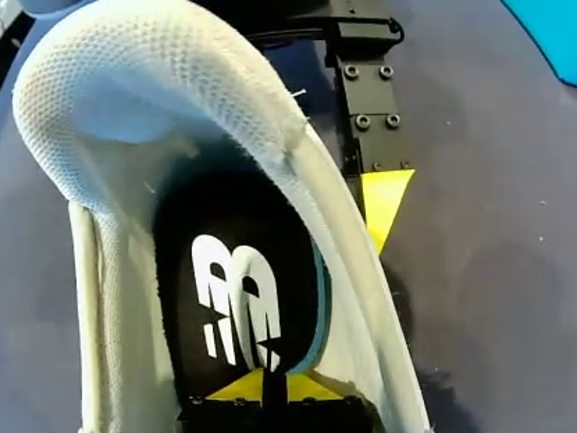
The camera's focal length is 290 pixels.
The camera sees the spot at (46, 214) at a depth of 17.1 cm.
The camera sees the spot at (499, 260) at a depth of 12.3 cm.
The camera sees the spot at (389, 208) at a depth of 10.2 cm.
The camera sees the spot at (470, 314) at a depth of 11.9 cm.
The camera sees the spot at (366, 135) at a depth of 9.9 cm.
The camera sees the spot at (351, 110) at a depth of 10.0 cm.
